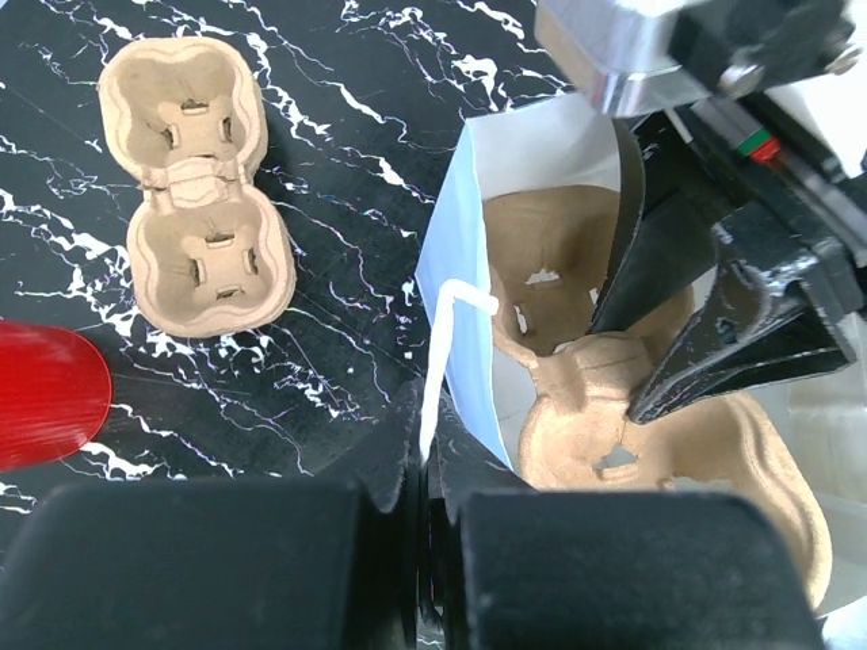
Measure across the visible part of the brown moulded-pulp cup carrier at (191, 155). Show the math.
Real size ≈ 21.4 cm
Edges: (169, 39), (224, 331)
Size in pixels = √((224 - 169)² + (331 - 39)²) = 297 px
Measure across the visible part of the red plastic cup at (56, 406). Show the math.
Real size ≈ 9.8 cm
Edges: (56, 328), (56, 459)
Size in pixels = 459 - 328 = 131 px
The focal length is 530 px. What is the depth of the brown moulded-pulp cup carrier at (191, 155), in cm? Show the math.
Distance = focal length · real size / size in pixels = 530 · 21.4 / 297 = 38.2 cm
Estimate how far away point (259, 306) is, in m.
0.368
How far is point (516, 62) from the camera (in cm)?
47.1
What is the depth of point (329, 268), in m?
0.441
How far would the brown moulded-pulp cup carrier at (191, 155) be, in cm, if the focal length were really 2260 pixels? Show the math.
Distance = focal length · real size / size in pixels = 2260 · 21.4 / 297 = 162.8 cm
